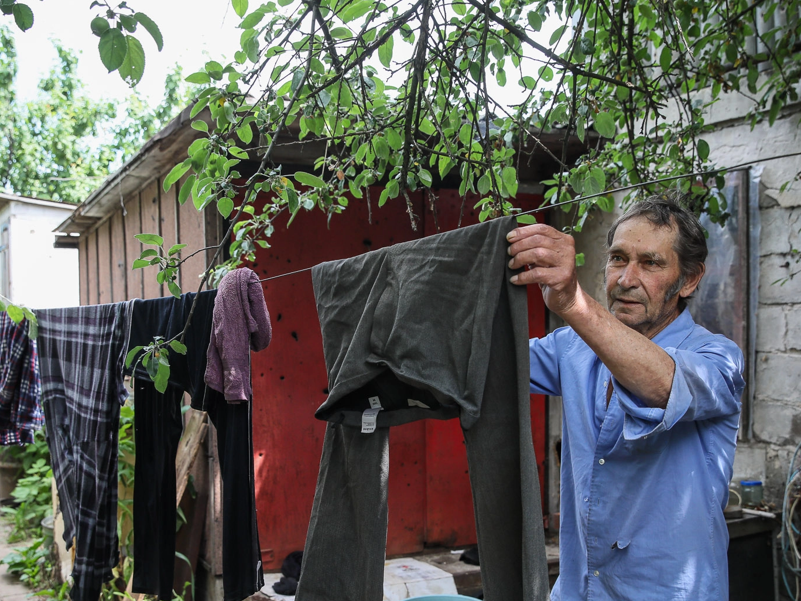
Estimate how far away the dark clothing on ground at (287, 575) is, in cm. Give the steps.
Endpoints: (297, 550), (282, 595)
Actual size ≈ 31.2 cm
Size in the image = √((297 − 282)² + (595 − 550)²) = 47 px
Focal length ≈ 780 px
Distance = focal length × actual size ÷ size in the image = 780 × 31.2 ÷ 47 = 517.8 cm
